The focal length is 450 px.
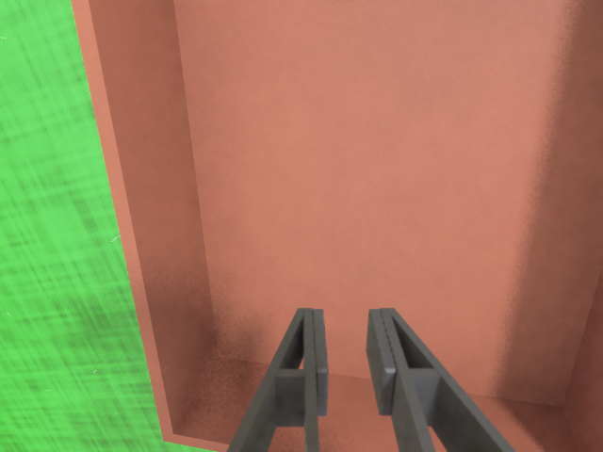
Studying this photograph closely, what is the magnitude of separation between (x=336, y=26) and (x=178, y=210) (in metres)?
0.09

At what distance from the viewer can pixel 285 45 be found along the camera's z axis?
168 millimetres

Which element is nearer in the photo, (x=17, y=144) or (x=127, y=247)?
(x=127, y=247)

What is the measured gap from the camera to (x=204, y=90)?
18.2 centimetres

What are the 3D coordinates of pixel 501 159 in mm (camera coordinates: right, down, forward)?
(74, -24, 166)

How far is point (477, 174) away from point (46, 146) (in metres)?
0.19

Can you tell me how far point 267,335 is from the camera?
0.742 feet

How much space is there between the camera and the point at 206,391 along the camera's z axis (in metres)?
0.22

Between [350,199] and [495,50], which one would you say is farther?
[350,199]

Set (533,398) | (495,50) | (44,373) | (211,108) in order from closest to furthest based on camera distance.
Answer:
1. (495,50)
2. (211,108)
3. (533,398)
4. (44,373)

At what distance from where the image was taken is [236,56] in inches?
6.82

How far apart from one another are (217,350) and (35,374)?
13.7 cm

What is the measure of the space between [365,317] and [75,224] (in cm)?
15.1

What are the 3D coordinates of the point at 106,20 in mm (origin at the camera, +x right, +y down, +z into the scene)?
(-58, -61, 135)

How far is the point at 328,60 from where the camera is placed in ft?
0.55

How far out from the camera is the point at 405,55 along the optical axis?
160mm

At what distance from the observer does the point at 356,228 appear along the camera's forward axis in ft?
0.63
